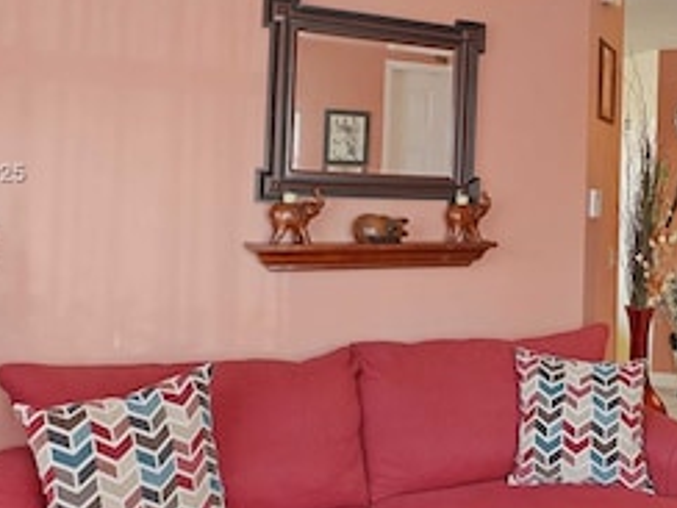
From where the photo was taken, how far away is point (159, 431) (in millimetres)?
2381

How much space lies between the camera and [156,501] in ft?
7.62

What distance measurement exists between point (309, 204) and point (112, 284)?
2.07ft

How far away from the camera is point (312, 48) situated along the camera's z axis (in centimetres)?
287

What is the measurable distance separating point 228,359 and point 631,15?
10.4 feet

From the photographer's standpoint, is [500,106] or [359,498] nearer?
[359,498]

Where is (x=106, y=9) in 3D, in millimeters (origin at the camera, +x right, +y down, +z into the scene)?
(-682, -770, 2739)

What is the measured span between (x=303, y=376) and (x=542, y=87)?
142cm

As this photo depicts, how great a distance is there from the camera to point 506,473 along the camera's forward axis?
8.58 ft

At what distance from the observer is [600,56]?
3307 millimetres

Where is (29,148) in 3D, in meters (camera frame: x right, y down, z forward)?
(-0.87, -0.33, 2.73)

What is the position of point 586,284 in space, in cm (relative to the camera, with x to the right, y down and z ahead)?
(104, 13, 330)

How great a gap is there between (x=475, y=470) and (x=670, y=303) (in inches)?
135

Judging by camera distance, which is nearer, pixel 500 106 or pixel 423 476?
pixel 423 476

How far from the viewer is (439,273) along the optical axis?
3058 mm

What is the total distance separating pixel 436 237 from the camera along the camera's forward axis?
3045 millimetres

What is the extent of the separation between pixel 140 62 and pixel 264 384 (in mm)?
1085

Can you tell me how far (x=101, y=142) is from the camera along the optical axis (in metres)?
2.77

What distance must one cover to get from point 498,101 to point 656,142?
318 centimetres

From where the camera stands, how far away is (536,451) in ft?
8.39
